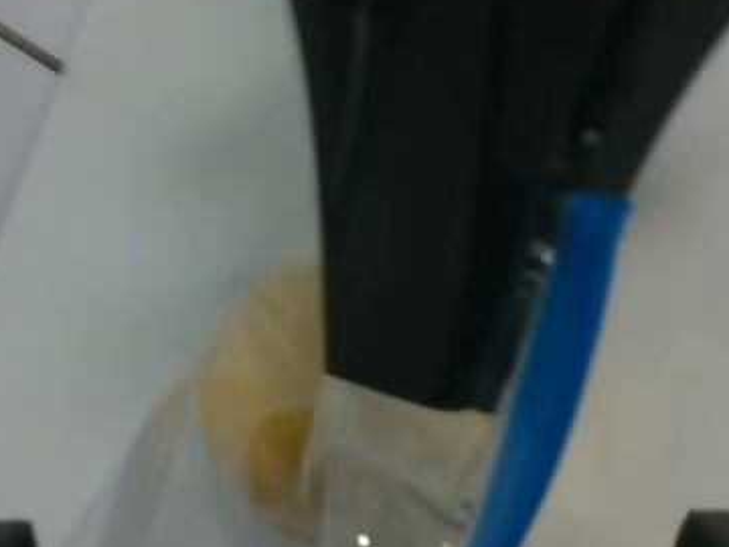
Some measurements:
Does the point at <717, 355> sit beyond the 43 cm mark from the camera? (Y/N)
N
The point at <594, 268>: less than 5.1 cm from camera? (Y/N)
N
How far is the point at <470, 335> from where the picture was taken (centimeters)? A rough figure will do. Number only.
12
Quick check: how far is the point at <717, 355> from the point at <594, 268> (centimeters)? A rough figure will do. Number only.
19
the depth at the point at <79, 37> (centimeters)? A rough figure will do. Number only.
63
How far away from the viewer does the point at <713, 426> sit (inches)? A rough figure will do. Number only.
11
